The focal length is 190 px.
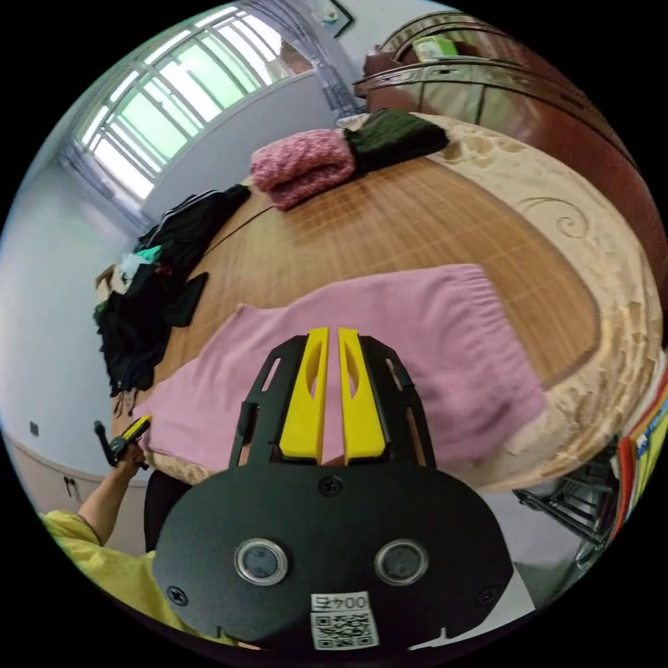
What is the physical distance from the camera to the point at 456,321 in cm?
15.6

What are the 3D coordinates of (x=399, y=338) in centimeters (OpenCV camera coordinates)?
(6.3, 0.1, 18.7)

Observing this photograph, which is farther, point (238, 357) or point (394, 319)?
point (238, 357)

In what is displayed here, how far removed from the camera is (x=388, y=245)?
26.9 cm

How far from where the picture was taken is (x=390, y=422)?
67 mm

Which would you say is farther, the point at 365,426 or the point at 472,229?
the point at 472,229

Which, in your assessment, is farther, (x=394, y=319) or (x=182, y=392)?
(x=182, y=392)

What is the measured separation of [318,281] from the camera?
0.965ft

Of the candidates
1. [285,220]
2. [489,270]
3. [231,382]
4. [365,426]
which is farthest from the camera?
[285,220]

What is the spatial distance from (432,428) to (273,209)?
0.642 m

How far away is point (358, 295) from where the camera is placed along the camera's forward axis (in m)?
0.214

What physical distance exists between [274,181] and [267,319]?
36.3cm

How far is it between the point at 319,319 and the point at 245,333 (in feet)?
0.429

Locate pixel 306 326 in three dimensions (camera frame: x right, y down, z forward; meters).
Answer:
(-0.037, -0.014, 0.241)

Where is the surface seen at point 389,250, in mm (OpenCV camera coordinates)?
(79, -130, 265)

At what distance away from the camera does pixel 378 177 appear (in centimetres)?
36.9

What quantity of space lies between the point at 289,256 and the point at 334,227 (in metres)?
0.104

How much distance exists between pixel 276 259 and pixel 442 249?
1.010 feet

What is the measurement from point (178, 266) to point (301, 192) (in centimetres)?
53.1

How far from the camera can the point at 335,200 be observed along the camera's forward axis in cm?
38.5

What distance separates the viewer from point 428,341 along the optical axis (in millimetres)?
170

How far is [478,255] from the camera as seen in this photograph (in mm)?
201

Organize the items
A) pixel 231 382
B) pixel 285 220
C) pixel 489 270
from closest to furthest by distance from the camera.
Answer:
pixel 489 270 < pixel 231 382 < pixel 285 220
